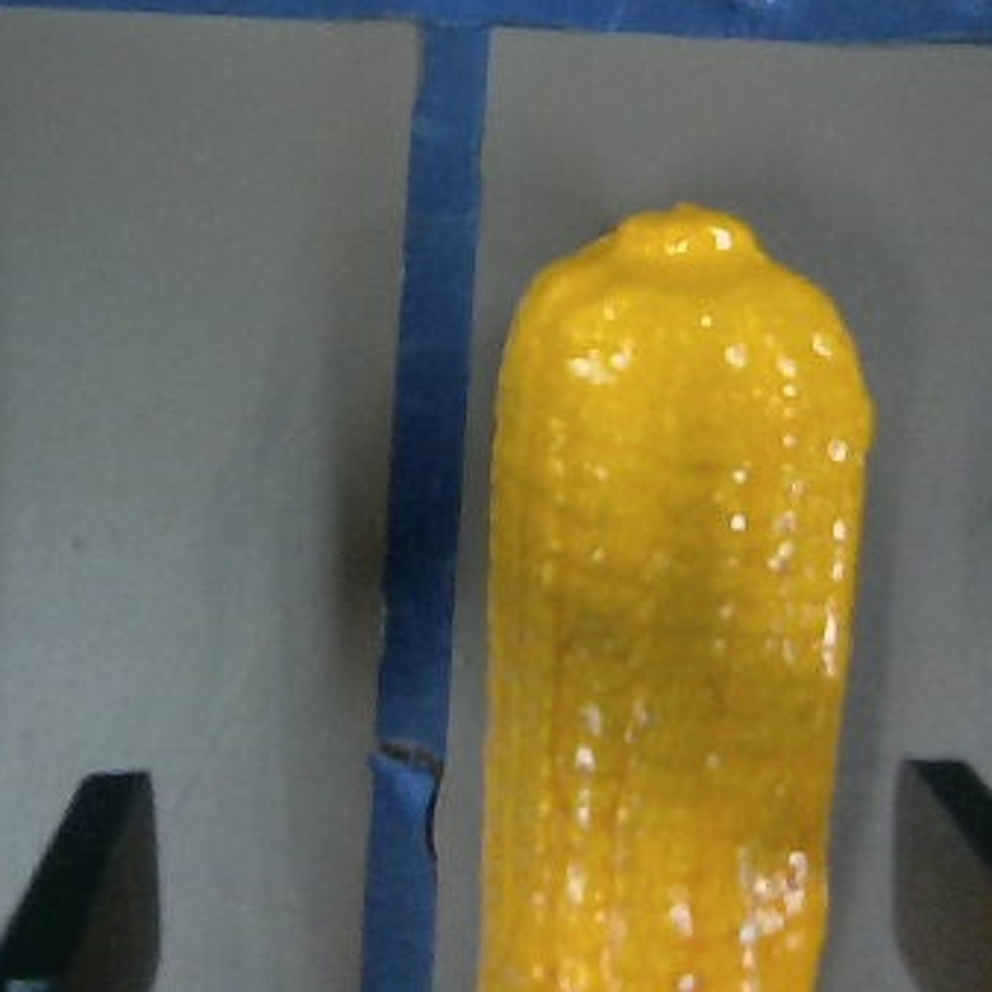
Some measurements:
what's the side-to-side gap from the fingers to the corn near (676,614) About 0.7 inches to the right, I think.
